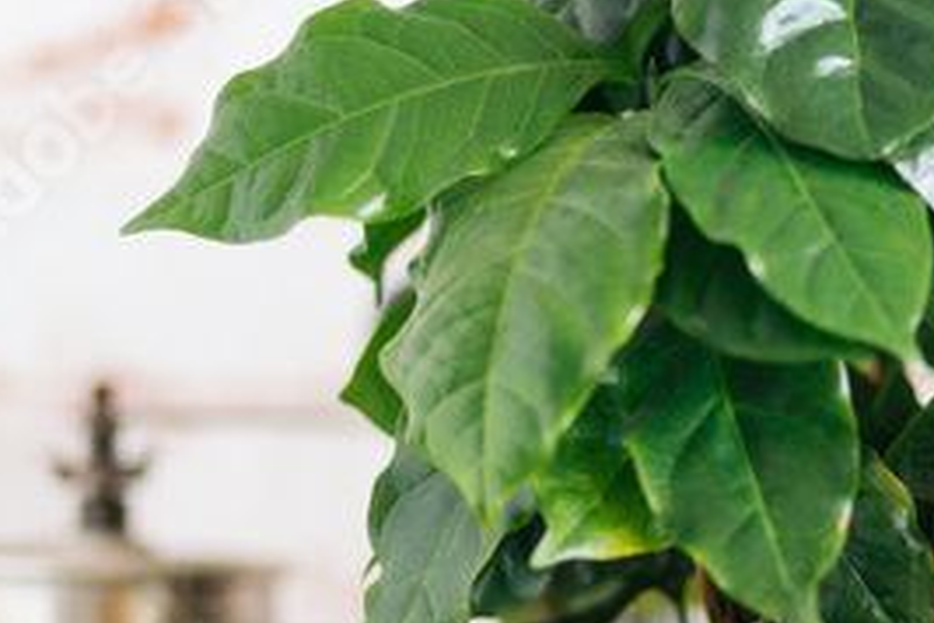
Exceeds 6 centimetres in width: the green leaf @ (379, 113)? (Y/N) -> N
Along whichever side is longest, how long is the green leaf @ (379, 113) in cm? -> 9.2 centimetres
How far from the camera would you say the green leaf @ (379, 113) is in cm? -> 66.8 centimetres
